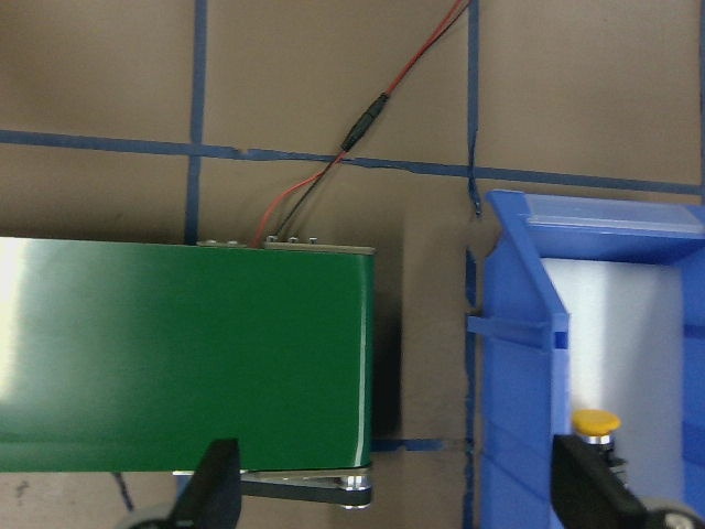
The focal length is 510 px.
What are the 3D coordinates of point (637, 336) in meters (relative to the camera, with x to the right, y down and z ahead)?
(0.244, 0.062, 0.441)

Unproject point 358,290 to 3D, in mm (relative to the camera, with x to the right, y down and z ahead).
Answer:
(3, 18, 365)

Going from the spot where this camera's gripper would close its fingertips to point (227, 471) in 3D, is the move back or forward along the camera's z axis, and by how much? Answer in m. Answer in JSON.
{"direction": "back", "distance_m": 0.028}

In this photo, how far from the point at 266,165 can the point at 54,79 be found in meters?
0.177

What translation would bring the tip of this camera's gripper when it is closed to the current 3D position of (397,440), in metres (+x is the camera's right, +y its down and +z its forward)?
(0.024, 0.091, 0.275)

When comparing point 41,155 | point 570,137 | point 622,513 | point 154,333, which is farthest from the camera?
point 570,137

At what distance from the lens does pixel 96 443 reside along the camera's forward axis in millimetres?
332

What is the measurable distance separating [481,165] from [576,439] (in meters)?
0.349

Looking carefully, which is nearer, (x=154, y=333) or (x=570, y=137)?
(x=154, y=333)

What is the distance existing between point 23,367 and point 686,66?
2.023 ft

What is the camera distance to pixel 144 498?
40.3 centimetres

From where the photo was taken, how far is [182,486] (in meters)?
0.408

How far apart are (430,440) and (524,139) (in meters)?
0.280

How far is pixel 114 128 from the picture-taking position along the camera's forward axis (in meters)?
0.410

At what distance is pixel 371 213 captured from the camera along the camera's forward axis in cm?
43.9

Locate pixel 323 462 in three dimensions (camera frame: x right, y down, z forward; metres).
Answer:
(-0.022, 0.137, 0.354)

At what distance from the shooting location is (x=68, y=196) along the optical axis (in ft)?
1.321

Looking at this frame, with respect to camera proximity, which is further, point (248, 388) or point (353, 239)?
point (353, 239)

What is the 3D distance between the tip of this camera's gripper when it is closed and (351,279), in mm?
210

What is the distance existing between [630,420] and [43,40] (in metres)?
0.576

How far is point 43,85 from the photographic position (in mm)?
402

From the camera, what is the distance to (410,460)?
1.432ft

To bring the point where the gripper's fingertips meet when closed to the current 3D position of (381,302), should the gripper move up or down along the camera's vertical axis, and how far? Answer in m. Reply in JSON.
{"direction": "up", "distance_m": 0.025}

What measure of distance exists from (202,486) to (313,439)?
24.6 centimetres

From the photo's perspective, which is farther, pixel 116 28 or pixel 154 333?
pixel 116 28

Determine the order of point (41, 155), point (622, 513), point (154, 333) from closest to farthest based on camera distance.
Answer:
point (622, 513), point (154, 333), point (41, 155)

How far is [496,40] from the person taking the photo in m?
0.464
